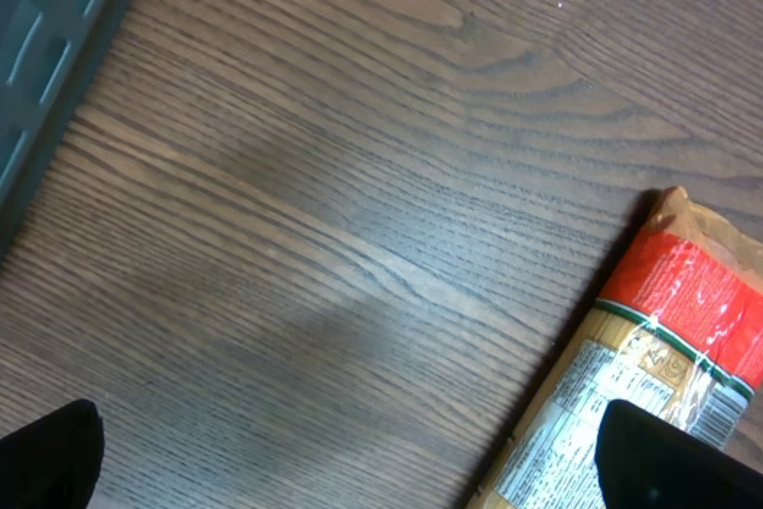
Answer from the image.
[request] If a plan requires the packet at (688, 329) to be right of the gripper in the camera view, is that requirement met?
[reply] yes
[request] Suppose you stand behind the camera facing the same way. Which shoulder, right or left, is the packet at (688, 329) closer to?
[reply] right
